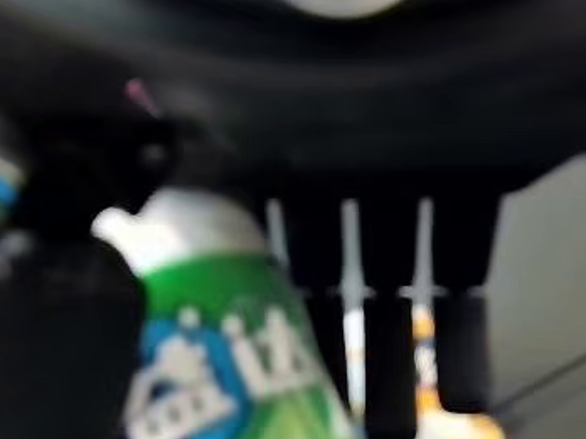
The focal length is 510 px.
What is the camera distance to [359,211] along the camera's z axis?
89mm

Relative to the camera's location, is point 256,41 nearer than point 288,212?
Yes

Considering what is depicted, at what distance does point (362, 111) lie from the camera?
0.204 feet

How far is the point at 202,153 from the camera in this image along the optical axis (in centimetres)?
7.1

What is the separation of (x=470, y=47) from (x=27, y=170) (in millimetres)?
53

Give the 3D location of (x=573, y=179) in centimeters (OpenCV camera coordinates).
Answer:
(16.7, -2.5, 29.0)

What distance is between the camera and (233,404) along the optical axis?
3.46 inches

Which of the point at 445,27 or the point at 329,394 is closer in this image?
the point at 445,27

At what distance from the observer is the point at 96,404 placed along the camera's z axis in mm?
71

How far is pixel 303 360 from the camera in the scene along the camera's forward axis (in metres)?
0.09

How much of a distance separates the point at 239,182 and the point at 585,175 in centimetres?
27.8

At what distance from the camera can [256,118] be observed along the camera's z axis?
0.06 m

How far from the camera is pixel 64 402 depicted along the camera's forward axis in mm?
69

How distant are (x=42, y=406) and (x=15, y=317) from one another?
0.49 inches

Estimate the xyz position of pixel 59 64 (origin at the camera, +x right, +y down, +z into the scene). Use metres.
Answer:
(-0.024, -0.016, 0.061)

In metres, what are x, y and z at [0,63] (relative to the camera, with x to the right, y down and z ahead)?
(-0.030, -0.016, 0.062)

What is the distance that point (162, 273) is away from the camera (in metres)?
0.10

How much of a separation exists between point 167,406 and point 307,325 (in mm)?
29

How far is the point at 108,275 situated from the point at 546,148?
6.0 centimetres

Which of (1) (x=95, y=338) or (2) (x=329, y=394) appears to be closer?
(1) (x=95, y=338)

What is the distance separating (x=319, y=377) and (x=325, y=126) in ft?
0.17
